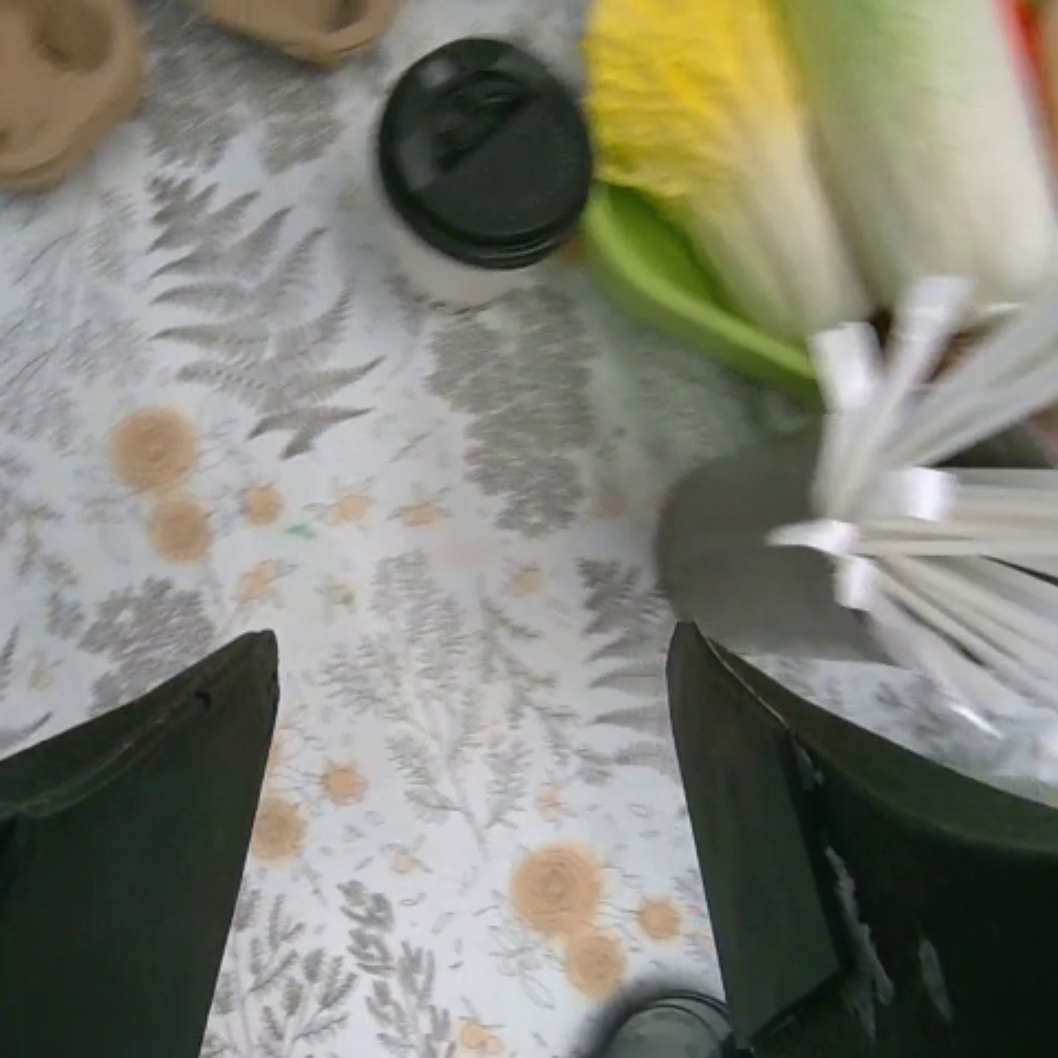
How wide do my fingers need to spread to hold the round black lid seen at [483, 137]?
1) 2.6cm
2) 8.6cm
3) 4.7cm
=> 2
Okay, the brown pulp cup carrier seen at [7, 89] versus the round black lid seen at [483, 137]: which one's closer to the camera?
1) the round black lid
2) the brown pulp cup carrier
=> 1
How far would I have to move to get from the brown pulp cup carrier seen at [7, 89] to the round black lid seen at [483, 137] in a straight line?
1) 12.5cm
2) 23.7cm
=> 2
